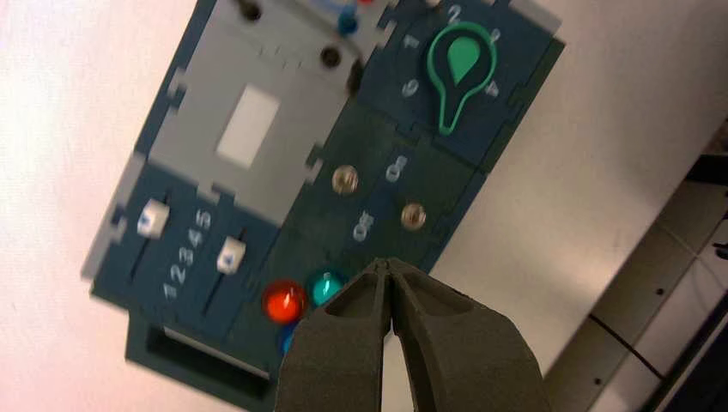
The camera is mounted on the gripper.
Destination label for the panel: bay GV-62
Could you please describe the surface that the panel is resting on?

It is resting on a smooth, pale surface.

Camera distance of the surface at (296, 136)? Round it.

Roughly 25 centimetres

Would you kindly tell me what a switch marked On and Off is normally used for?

It is normally used to turn something on or off.

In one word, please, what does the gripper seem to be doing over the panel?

Reaching

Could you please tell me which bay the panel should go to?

Bay GV-62

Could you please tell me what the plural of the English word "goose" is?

The plural of "goose" is "geese".

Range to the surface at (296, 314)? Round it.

Roughly 27 centimetres

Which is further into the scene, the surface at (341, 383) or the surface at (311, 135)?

The surface at (311, 135)

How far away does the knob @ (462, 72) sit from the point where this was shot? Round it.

Roughly 22 centimetres

